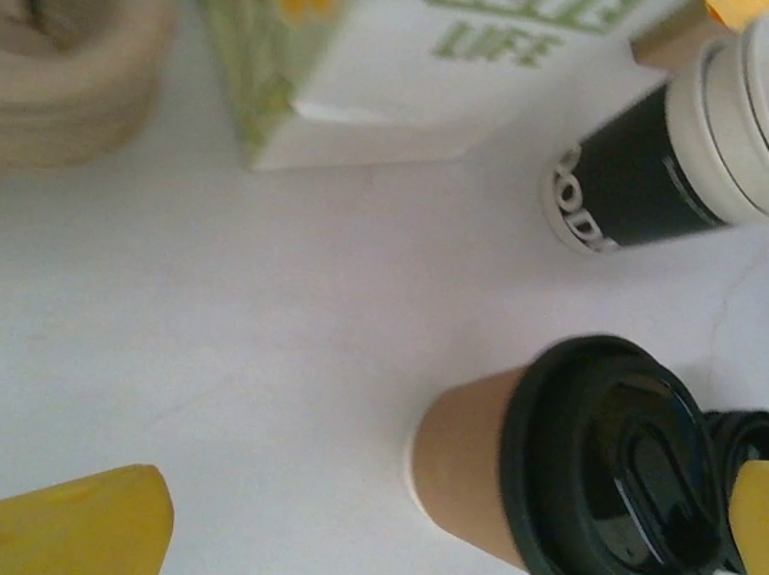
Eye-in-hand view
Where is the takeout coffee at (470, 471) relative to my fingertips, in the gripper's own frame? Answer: Right by 8 mm; down by 72 mm; forward by 79 mm.
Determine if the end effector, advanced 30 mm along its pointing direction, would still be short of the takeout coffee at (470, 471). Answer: Yes.
